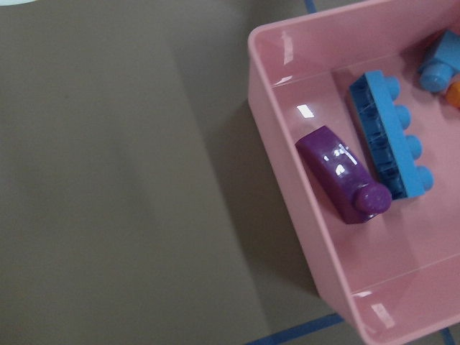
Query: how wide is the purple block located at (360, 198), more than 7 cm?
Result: No
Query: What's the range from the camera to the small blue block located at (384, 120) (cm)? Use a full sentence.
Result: The small blue block located at (384, 120) lies at roughly 31.6 cm from the camera.
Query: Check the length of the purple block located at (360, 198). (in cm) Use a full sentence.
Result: The true length of the purple block located at (360, 198), not its pixel size, is 9.4 cm.
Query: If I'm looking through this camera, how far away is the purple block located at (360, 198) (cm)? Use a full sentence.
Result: Relative to the camera, the purple block located at (360, 198) sits at a depth of 28.2 cm.
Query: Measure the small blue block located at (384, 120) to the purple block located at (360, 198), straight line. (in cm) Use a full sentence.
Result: The purple block located at (360, 198) lies at a distance from the small blue block located at (384, 120) of about 8.7 cm.
